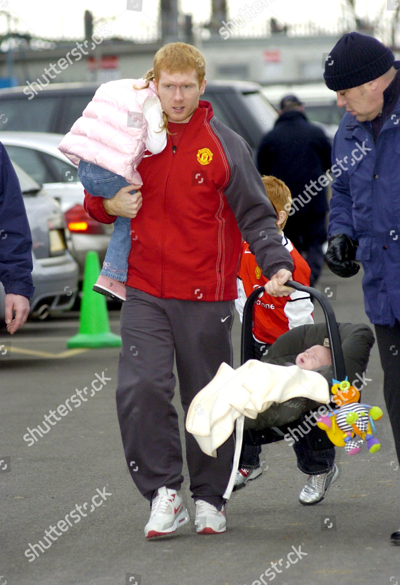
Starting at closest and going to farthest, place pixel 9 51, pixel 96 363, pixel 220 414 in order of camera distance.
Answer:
1. pixel 220 414
2. pixel 96 363
3. pixel 9 51

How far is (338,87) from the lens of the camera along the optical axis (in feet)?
24.5

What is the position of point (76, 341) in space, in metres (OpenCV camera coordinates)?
(-1.12, 0.45, 17.77)

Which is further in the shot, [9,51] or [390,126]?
[9,51]

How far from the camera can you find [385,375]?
790 cm

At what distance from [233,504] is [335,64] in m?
2.33

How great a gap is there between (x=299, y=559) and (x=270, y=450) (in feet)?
11.5

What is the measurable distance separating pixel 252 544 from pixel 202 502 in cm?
48

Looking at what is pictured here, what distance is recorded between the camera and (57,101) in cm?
2431

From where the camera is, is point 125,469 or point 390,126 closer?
point 390,126

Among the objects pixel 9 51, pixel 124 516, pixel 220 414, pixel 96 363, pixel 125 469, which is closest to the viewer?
pixel 220 414

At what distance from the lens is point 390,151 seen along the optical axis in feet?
24.5

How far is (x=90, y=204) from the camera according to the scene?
8102 mm

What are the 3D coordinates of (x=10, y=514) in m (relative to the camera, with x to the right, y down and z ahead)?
(-0.84, 0.98, 8.70)

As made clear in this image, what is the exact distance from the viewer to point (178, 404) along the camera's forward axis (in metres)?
13.3

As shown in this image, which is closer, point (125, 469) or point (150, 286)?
point (150, 286)

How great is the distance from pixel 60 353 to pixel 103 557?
32.4 ft

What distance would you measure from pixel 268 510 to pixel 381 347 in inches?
44.0

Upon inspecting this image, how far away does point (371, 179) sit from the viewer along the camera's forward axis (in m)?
7.59

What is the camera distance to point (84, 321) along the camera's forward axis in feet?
58.0

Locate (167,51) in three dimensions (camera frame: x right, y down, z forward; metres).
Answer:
(-0.13, -0.95, 7.76)

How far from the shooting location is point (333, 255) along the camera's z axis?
312 inches

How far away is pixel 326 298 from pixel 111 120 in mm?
1091
